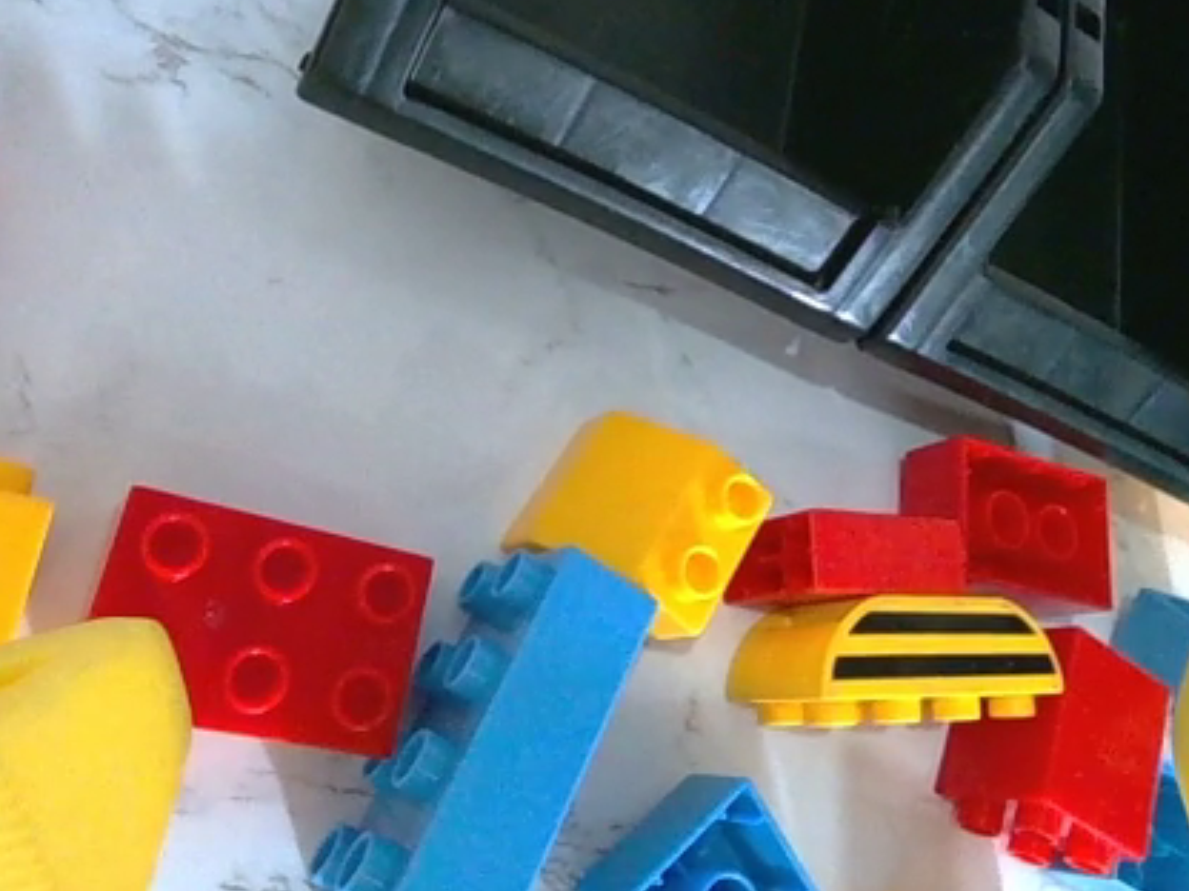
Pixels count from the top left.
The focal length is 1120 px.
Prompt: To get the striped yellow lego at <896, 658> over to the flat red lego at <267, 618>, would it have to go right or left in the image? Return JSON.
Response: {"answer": "left"}

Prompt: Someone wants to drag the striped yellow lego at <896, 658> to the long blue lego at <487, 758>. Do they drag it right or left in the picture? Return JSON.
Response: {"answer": "left"}

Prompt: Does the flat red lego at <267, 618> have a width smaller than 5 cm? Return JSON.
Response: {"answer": true}

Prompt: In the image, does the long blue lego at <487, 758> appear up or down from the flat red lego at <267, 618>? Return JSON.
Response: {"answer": "down"}

